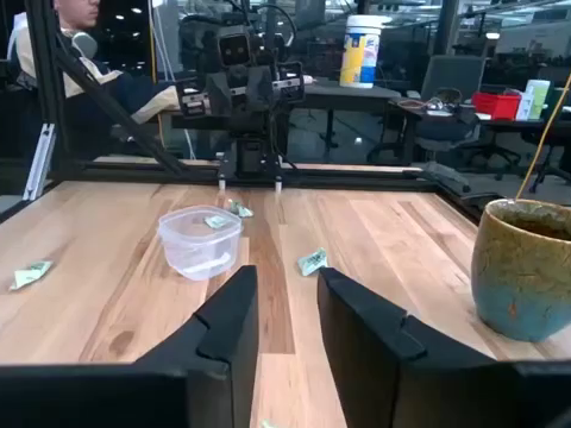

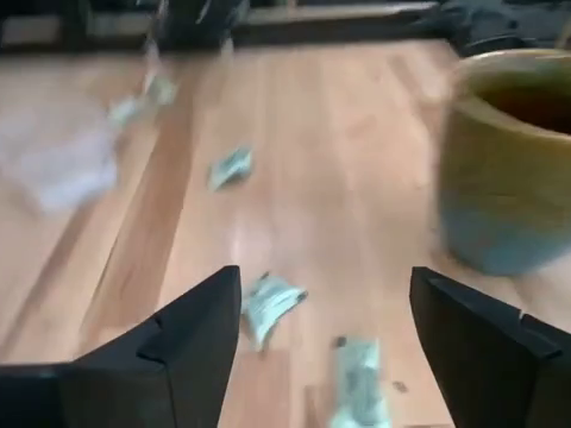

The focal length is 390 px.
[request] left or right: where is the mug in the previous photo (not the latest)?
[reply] Right
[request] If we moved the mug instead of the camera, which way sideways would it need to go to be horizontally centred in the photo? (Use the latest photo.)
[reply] Left
